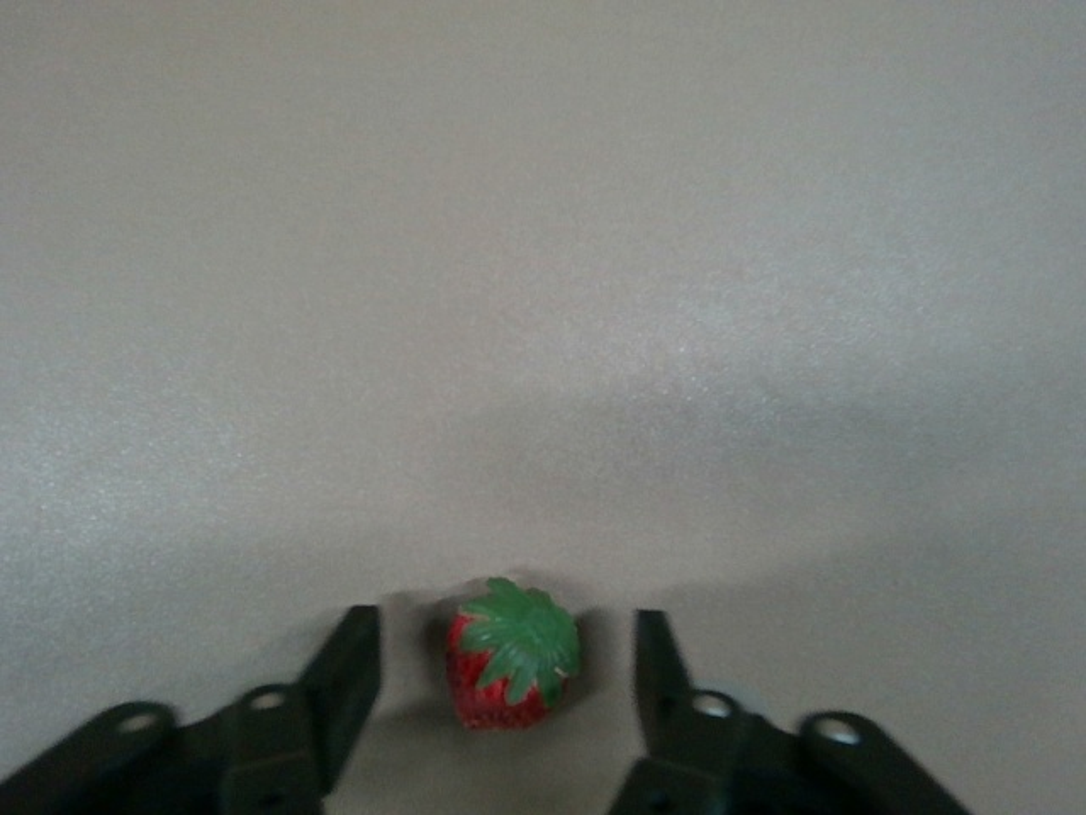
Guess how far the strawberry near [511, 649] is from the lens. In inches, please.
The strawberry near [511, 649] sits about 5.8 inches away.
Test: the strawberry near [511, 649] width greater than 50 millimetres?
nope
